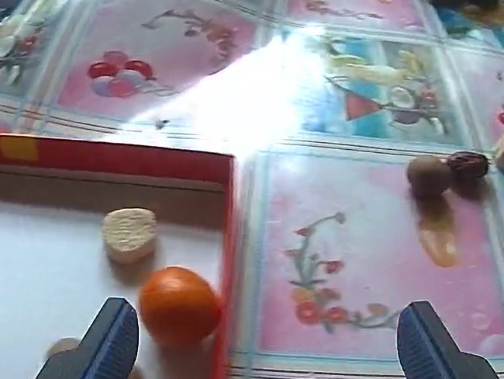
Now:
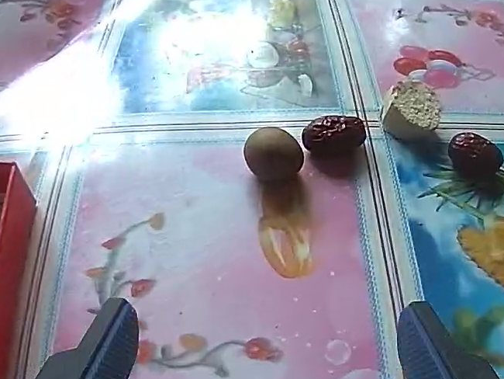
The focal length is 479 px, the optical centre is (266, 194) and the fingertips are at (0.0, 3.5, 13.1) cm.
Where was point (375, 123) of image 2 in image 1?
[491, 161]
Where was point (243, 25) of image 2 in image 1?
[381, 70]
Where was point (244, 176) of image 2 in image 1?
[403, 190]
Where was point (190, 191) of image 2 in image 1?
[362, 197]
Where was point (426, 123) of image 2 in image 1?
out of view
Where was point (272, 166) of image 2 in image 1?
[429, 185]
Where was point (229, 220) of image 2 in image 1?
[394, 222]
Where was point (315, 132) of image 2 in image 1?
[456, 162]
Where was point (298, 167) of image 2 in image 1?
[445, 188]
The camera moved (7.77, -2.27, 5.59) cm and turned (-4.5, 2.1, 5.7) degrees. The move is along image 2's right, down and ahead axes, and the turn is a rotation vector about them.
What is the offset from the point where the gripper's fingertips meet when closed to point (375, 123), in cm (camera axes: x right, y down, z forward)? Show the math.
Same point in image 1: (491, 161)
Lens distortion: too large to triangulate
Depth by eye ≈ 23.9 cm
Right of the camera ≈ 5.6 cm
Down from the camera ≈ -3.7 cm
From the fingertips = (right, down, depth) - fingertips = (5.6, -3.7, 23.9) - (0.0, 3.5, 13.1) = (5.6, -7.2, 10.8) cm
Between the fingers? no
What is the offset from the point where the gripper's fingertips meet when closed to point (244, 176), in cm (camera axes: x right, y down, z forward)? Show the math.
Same point in image 1: (403, 190)
Lens distortion: small
With the camera's turn undone = (403, 190) rotated by (4.5, -2.1, -5.7) degrees = (382, 140)
Shift in x = 382 - 244 = 138 px
Pixels from centre = 382 - 266 = 116 px
Depth = (focal length × move right - pixels from centre × move ahead) / shift = (479 × 7.77 - 116 × 5.59) / 138 = (3721.83 - 648.44) / 138 = 3073.39 / 138 = 22.3 cm
Right of the camera = (x - centre x) × depth / focal length = (244 - 266) × 22.3 / 479 = -1.0 cm
Down from the camera = (y - centre y) × depth / focal length = (176 - 194) × 22.3 / 479 = -0.8 cm
From the fingertips = (right, down, depth) - fingertips = (-1.0, -0.8, 22.3) - (0.0, 3.5, 13.1) = (-1.0, -4.3, 9.2) cm
Between the fingers? no
